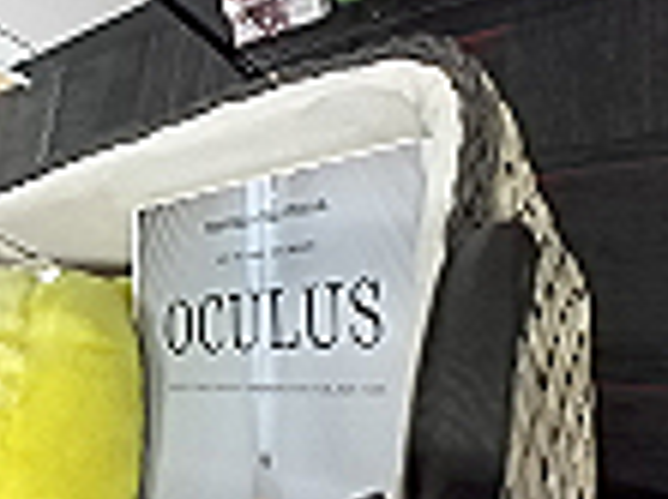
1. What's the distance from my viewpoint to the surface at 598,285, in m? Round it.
About 0.78m
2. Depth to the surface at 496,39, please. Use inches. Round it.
About 39in
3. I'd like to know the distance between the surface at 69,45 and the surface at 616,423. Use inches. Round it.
About 69in
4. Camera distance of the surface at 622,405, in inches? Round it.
About 29in
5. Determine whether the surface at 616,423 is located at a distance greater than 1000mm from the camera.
Nope
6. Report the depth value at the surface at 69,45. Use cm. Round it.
About 164cm
